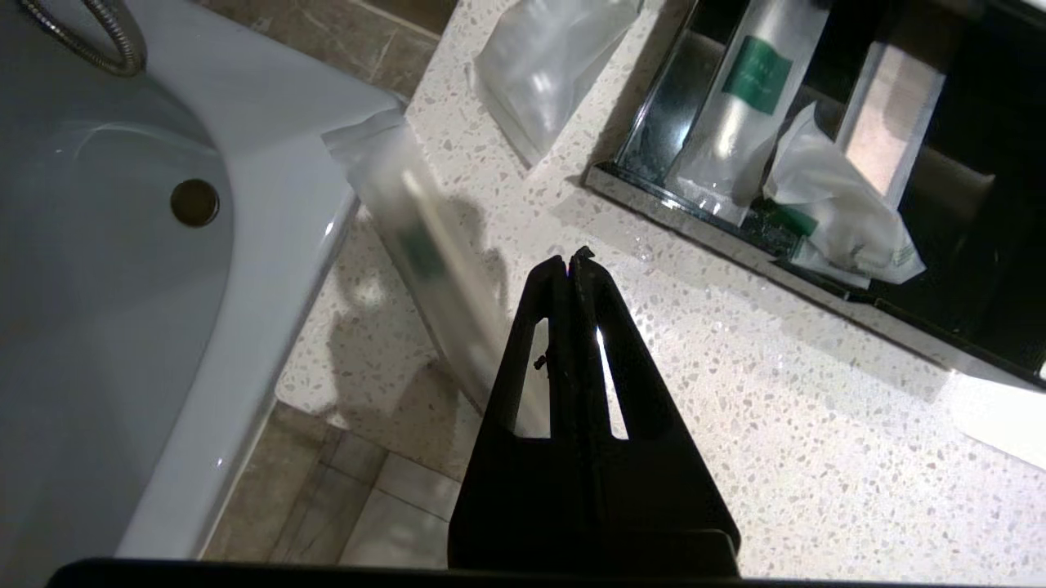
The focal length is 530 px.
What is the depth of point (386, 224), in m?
0.257
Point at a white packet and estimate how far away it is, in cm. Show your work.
Pixel: (859, 235)
Edges: (778, 150), (876, 278)
Size in the image = sqrt((876 - 778)^2 + (278 - 150)^2) = 161 px
Real size: about 7.3 cm
Distance = focal length * real size / size in the image = 530 * 7.3 / 161 = 24.0 cm
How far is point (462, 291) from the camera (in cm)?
25.5
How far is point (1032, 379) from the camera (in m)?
0.213
